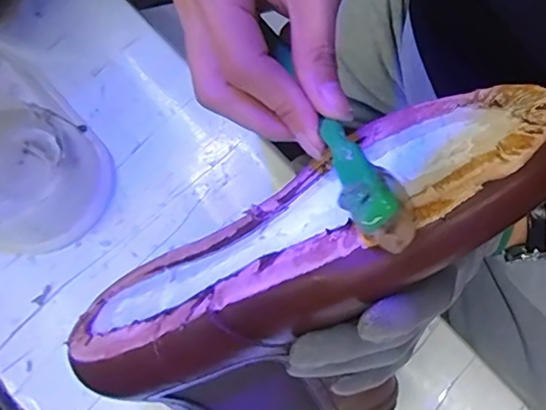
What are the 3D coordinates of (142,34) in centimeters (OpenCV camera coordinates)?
(-9.9, -13.4, 44.7)

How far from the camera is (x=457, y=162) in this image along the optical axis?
198mm

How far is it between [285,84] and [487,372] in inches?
9.42

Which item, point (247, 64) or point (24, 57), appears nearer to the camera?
point (247, 64)

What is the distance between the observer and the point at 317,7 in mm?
213

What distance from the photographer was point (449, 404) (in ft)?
1.108

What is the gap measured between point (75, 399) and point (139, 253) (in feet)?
0.322

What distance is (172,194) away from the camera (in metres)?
0.411

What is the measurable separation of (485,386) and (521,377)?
6.6 centimetres

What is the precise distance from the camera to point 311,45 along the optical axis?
213 millimetres

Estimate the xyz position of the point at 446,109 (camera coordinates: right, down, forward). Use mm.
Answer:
(76, -42, 229)

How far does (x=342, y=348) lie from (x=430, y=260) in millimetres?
57

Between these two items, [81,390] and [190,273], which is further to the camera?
[81,390]

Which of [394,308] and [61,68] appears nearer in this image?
[394,308]

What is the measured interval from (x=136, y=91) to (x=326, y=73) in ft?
0.844

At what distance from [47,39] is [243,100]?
301 mm

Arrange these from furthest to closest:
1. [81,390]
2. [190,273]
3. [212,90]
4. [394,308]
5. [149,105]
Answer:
[149,105], [81,390], [190,273], [212,90], [394,308]

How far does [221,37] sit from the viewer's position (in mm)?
208

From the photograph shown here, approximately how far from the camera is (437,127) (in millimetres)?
222

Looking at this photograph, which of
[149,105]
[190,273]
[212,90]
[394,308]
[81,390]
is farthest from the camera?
[149,105]

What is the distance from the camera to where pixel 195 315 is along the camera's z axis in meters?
0.241

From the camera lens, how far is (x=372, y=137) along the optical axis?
0.787 ft

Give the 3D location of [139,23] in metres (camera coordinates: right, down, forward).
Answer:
(-0.102, -0.145, 0.451)
